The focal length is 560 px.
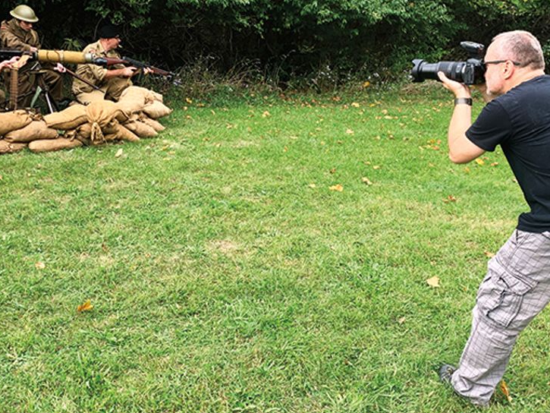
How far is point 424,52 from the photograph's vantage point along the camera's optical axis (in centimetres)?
1402

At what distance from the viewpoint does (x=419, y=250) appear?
15.2ft

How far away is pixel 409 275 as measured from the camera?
13.8ft

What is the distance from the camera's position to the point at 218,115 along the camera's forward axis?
9.09 m

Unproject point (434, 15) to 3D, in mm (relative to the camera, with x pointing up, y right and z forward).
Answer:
(4265, 3555, 12416)

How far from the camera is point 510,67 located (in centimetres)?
256

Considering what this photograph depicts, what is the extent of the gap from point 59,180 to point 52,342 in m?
2.80

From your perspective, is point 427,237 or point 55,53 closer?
point 427,237

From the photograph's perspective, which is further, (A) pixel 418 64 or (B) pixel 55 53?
(B) pixel 55 53

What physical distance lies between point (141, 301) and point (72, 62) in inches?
201

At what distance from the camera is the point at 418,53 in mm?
14002

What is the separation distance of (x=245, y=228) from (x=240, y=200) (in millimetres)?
658

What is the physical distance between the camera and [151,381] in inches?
114

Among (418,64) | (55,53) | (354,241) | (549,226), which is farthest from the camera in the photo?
(55,53)

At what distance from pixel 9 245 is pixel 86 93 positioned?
446 cm

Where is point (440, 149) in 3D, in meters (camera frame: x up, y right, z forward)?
(0.82, 2.35, 8.01)

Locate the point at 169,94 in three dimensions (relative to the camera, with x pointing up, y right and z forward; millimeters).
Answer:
(1992, -1875, 9887)

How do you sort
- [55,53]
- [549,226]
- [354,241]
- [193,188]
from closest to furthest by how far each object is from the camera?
[549,226] → [354,241] → [193,188] → [55,53]

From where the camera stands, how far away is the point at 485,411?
9.44ft

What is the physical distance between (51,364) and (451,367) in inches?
84.1

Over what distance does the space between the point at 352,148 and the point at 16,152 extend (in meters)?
4.22

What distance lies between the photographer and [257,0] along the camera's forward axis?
10068 millimetres

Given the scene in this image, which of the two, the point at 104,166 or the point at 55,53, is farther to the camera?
the point at 55,53
